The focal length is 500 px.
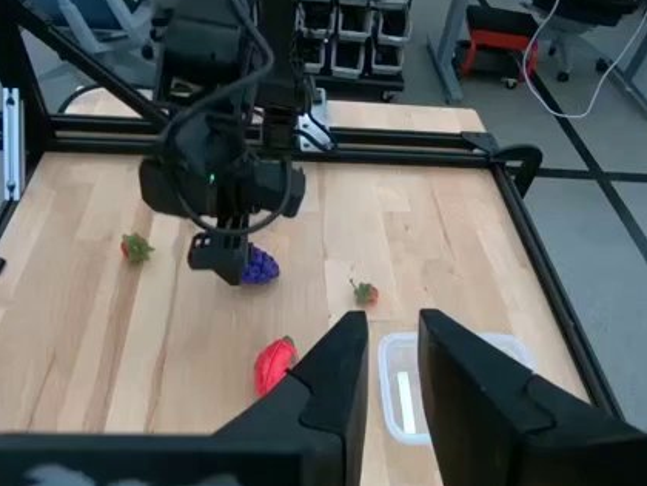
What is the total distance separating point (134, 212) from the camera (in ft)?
2.321

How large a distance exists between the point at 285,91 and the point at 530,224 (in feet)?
1.374

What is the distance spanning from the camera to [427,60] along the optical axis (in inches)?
116.39

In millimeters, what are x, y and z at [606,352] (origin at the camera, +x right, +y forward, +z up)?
(972, 1662, -375)

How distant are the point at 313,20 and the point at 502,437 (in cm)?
244.1

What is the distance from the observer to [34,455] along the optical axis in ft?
0.117

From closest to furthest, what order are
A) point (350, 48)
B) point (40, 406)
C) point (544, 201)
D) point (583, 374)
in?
point (40, 406), point (583, 374), point (544, 201), point (350, 48)

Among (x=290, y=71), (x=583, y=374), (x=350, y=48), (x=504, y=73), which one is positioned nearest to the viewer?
(x=583, y=374)

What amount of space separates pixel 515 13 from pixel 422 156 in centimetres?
242.3

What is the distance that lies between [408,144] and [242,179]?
45.2 cm

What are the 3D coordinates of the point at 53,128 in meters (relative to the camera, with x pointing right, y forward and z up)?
(-0.414, 0.778, 0.175)

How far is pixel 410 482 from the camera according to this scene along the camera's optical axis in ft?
1.621

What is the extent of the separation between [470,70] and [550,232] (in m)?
1.311

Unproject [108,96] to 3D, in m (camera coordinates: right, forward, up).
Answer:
(-0.369, 0.871, 0.252)

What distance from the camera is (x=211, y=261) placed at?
1.573 feet

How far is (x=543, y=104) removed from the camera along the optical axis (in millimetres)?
2803

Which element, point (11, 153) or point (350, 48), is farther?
point (350, 48)

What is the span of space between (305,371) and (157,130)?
80.0cm

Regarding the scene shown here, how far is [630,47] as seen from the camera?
3203 millimetres

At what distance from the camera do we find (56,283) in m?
0.615

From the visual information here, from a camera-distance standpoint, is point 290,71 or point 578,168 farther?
point 578,168

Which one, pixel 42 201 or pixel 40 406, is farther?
pixel 42 201

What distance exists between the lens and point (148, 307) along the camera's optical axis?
60.3 cm
